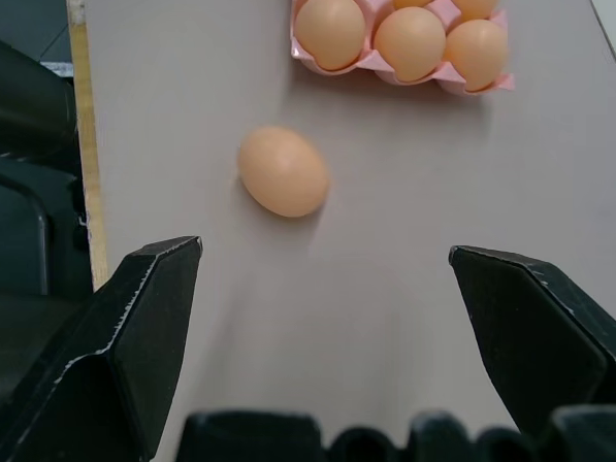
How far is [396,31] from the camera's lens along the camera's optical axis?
0.221m

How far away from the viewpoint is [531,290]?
7.1 centimetres

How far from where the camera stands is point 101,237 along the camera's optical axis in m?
0.192

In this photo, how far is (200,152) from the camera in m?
0.213

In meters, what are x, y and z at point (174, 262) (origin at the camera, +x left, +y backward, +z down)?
(0.027, -0.081, 0.006)

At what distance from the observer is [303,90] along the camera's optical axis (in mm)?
240

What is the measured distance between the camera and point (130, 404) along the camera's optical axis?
0.060 meters

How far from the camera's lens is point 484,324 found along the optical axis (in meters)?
0.088

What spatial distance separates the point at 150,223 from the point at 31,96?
0.301 metres

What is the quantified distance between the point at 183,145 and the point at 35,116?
0.281m

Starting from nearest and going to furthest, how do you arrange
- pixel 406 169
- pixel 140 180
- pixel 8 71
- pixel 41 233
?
pixel 140 180
pixel 406 169
pixel 8 71
pixel 41 233

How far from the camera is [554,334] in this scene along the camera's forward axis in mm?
66

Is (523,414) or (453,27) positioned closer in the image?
(523,414)

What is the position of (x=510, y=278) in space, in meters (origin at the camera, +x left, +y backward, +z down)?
(-0.038, -0.077, 0.009)

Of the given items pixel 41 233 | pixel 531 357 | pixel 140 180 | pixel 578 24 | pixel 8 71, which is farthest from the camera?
pixel 41 233

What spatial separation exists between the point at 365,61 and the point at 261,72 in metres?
0.061

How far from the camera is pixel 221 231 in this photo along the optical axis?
7.95 inches

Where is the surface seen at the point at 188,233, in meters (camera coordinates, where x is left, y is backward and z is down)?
(0.059, -0.199, 0.001)

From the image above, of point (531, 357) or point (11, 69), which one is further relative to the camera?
point (11, 69)

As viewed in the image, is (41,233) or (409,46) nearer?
(409,46)

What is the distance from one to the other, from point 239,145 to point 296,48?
0.200 ft

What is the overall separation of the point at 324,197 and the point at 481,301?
4.65 inches

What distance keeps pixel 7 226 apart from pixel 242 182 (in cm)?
85.8
